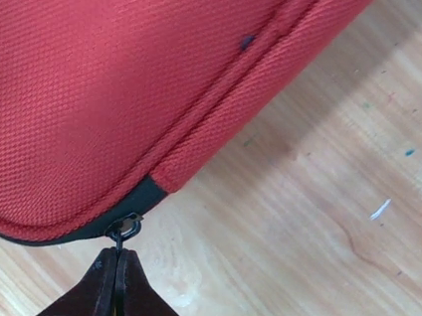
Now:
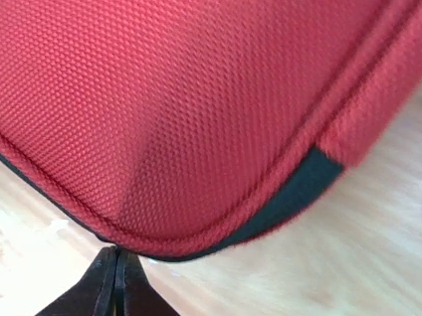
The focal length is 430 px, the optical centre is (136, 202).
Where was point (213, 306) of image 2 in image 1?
hidden
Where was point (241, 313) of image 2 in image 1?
hidden
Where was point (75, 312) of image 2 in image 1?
on the gripper
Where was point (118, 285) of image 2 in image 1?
on the gripper
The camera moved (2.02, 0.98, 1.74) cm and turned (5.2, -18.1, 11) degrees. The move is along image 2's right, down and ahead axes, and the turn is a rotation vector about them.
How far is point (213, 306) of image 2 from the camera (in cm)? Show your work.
Same point in image 1: hidden, so can't triangulate
Depth: about 21.7 cm
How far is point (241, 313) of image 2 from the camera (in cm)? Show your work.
Same point in image 1: hidden, so can't triangulate
Depth: about 21.0 cm
